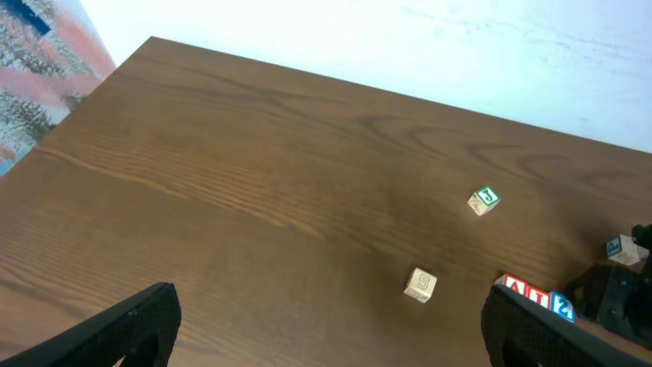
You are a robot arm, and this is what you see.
- lateral correction for the block at x=422, y=280: 12 centimetres to the right
- fingertips to the block at x=422, y=280 along approach axis: 26 centimetres
